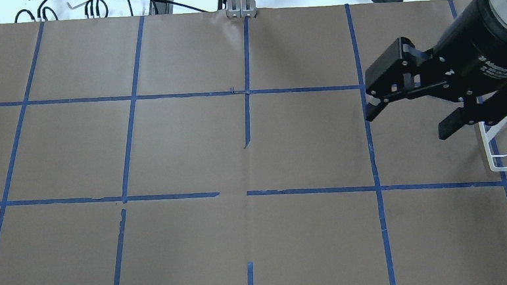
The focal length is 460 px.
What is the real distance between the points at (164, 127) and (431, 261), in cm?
57.6
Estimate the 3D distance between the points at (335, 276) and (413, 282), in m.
0.134
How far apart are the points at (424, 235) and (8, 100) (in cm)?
90.4
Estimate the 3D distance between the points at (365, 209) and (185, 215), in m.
0.341
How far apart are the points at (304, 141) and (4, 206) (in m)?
0.608
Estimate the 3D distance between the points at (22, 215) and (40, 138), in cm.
17.1
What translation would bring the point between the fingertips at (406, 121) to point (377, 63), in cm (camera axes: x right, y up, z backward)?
-5.8, 4.2, 8.3
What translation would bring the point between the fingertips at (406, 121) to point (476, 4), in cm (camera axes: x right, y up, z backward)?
0.3, 7.1, 14.8
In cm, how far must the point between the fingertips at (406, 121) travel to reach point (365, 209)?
35.6
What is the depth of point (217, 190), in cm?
89.6
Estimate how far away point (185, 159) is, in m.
0.920
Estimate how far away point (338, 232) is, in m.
0.839
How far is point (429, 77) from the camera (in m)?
0.436
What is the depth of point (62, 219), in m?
0.882
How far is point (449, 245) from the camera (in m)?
0.823
